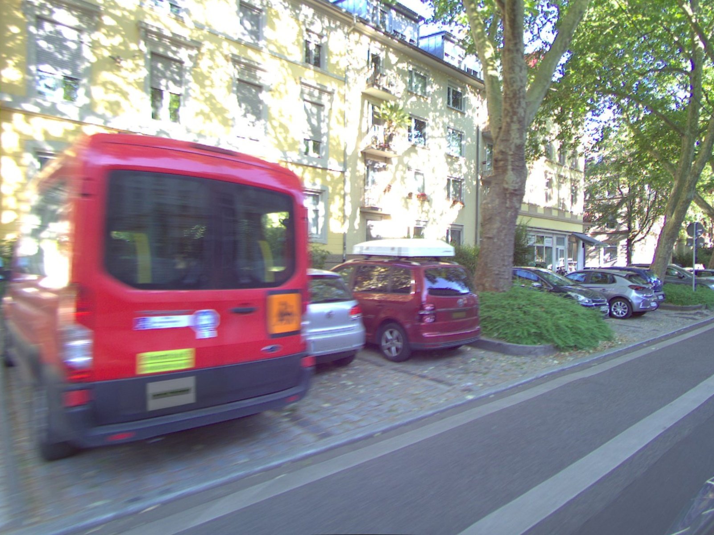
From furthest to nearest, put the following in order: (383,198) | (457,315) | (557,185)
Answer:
(557,185), (383,198), (457,315)

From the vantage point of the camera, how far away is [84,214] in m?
2.91

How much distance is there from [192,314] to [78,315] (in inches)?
28.3

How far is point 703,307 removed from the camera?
15.5 metres

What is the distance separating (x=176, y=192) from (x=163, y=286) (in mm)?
746

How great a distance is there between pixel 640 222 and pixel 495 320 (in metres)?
48.7

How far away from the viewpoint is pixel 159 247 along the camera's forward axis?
10.6ft

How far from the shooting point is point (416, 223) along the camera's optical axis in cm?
2437

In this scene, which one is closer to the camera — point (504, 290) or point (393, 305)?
point (393, 305)

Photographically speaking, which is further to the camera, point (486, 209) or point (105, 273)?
point (486, 209)

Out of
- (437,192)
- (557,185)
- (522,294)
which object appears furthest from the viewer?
(557,185)

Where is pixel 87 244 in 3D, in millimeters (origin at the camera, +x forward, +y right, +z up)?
(2940, -1767, 147)

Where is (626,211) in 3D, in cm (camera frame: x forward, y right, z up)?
(4825, 2972, 592)

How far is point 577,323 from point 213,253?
7.56 m

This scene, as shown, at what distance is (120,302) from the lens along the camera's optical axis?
305cm

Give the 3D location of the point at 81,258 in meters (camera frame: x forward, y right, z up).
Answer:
(2.88, -1.76, 0.05)

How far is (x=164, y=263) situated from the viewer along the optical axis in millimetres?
3219

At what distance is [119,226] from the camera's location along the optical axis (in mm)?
3009

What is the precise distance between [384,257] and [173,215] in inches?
199

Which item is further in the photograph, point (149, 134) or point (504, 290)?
point (504, 290)

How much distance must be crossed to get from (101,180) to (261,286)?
139 cm

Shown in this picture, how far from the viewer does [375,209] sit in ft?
70.1

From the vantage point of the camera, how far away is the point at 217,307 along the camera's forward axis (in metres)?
3.48
